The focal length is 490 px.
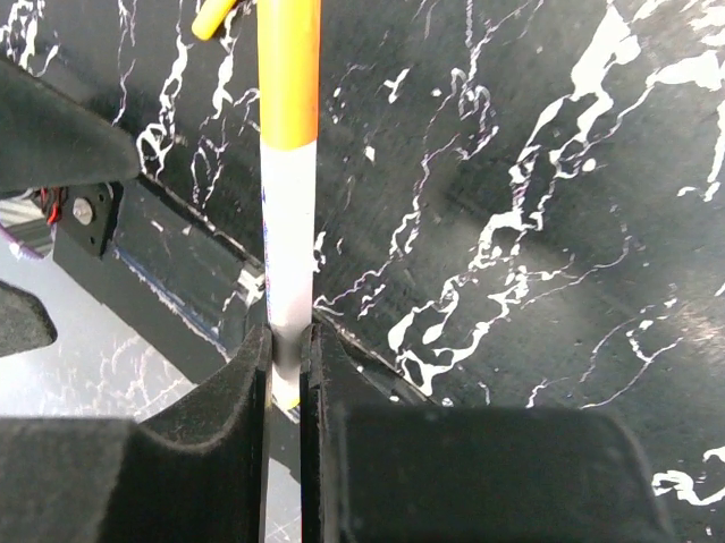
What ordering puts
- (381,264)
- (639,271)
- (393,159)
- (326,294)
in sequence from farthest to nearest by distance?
(326,294) → (381,264) → (393,159) → (639,271)

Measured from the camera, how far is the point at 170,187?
314 millimetres

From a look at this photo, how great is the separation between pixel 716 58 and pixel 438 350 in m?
0.168

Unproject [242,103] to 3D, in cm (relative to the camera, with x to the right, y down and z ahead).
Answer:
(-6.8, -9.4, 27.1)

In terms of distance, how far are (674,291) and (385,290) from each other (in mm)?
130

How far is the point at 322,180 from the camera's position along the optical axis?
26.5 cm

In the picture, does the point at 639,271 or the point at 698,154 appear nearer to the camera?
the point at 698,154

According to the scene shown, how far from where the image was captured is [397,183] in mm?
248

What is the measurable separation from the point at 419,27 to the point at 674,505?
0.251 metres

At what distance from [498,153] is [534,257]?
0.165ft

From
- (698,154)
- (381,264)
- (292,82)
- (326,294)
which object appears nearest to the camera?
(292,82)

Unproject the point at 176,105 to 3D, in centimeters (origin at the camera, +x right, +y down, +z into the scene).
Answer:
(-11.3, -10.1, 29.0)

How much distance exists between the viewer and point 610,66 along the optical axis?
197 millimetres

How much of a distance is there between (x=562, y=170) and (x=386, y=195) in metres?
0.081

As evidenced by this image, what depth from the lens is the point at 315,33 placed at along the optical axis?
9.2 centimetres

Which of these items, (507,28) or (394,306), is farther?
(394,306)

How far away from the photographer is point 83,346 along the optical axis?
0.425 metres

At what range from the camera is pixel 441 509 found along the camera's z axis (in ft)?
0.100

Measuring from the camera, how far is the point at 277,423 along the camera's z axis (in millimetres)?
341

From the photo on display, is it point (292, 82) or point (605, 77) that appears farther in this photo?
point (605, 77)

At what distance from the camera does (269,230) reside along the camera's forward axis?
0.383ft

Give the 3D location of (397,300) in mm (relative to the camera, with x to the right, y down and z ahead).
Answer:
(18, 16, 270)

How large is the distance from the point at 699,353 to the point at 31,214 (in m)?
0.466
